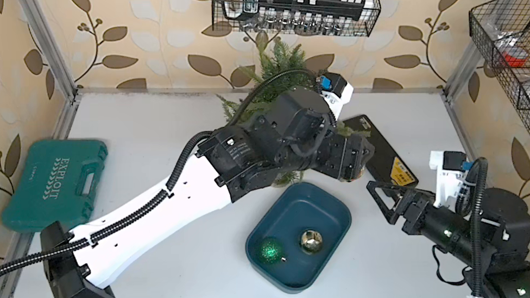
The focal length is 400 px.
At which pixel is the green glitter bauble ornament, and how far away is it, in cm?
(270, 251), 86.1 cm
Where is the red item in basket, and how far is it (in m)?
(510, 61), 0.834 m
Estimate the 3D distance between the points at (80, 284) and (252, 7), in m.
0.673
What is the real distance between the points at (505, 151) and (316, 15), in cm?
62.7
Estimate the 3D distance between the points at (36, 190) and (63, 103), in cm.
39.0
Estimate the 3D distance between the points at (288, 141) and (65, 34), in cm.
88.1
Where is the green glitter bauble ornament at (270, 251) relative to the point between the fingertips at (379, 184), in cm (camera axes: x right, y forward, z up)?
-17.9, 15.3, -16.3
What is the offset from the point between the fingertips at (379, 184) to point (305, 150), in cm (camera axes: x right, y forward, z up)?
-15.9, -16.4, 6.9
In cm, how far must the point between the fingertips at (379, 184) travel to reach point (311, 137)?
27.0
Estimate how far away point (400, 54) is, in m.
1.154
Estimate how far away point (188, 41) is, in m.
1.128
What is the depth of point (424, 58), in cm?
118.2
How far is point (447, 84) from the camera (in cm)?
125.1
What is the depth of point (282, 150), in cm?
49.1
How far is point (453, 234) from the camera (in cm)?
58.9
